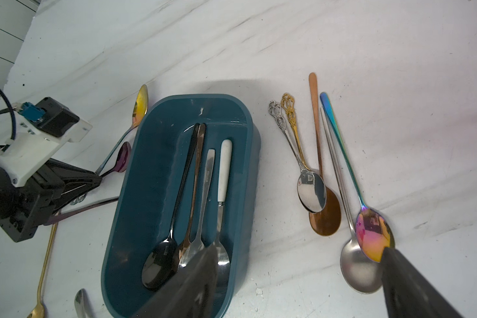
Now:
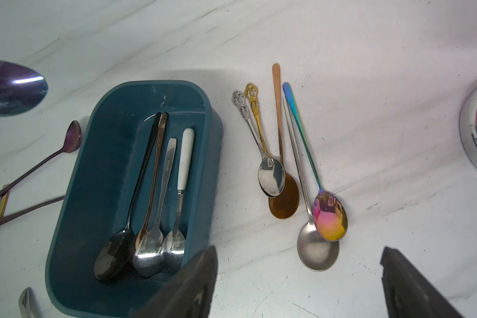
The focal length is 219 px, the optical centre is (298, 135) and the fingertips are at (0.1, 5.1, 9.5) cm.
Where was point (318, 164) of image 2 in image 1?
[359, 179]
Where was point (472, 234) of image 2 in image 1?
out of view
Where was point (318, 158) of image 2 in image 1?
[359, 171]
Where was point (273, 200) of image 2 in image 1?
[315, 217]
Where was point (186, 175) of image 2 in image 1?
[225, 187]
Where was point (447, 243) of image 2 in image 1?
out of view
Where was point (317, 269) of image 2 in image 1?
[363, 291]
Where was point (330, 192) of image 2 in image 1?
[374, 208]
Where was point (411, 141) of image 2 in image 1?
[463, 155]
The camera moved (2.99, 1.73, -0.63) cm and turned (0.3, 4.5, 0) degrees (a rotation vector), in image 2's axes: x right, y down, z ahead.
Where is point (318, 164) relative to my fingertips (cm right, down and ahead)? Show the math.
Match in image 1: (359, 179)
Lens distortion: small
Corrected for the turn = (359, 179) rotated by (-0.3, -4.5, 0) degrees = (341, 179)
Disparity in x = 341 - 318 = 23 px
Pixels from centre = 341 - 298 = 43 px
Depth = (focal length * move right - pixels from centre * move ahead) / disparity = (219 * 2.99 - 43 * (-0.63)) / 23 = (654.81 - (-27.09)) / 23 = 681.9 / 23 = 29.6 cm
Right of the camera ~ 2.6 cm
Down from the camera ~ 3.7 cm
From the fingertips = (right, down, depth) - fingertips = (2.6, 3.7, 29.6) - (0.1, 5.1, 9.5) = (2.5, -1.4, 20.1) cm
Is that point where the fingertips would close? no
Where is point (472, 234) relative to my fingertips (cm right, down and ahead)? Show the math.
Match in image 1: out of view, so can't triangulate
Depth by eye ~ 24.8 cm
Right of the camera ~ 19.8 cm
Down from the camera ~ 10.5 cm
From the fingertips = (right, down, depth) - fingertips = (19.8, 10.5, 24.8) - (0.1, 5.1, 9.5) = (19.7, 5.4, 15.3) cm
Is that point where the fingertips would close? no
